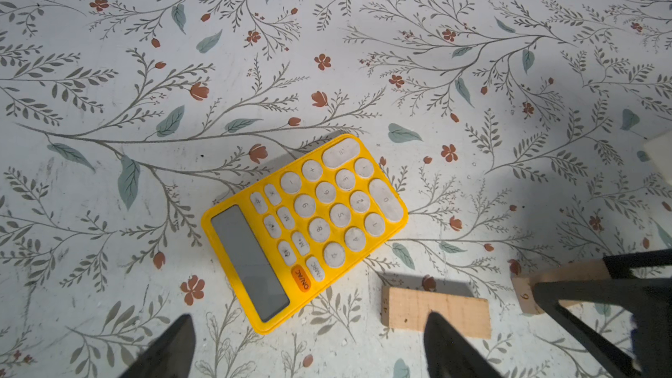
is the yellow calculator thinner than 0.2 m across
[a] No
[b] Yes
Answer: [b] Yes
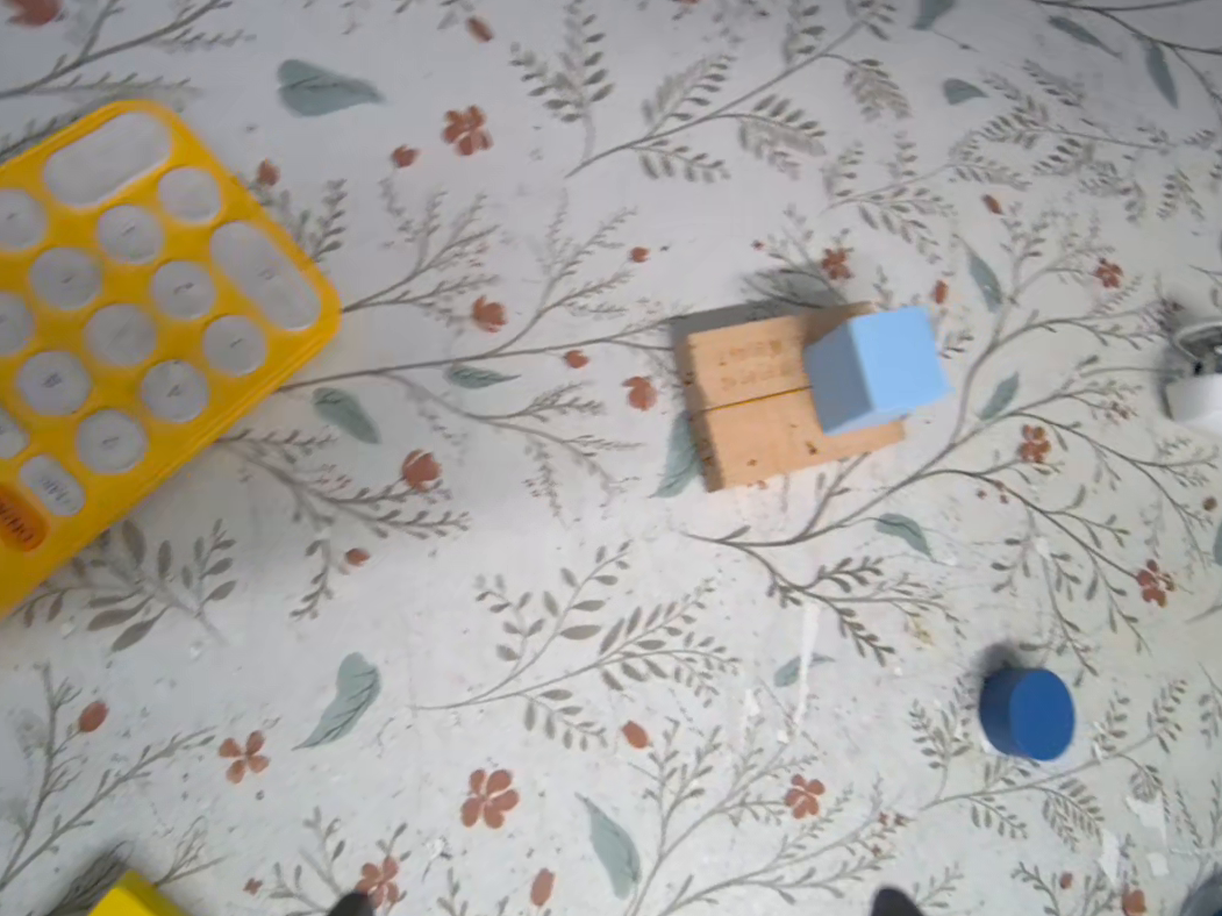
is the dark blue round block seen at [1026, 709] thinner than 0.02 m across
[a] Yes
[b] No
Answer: [b] No
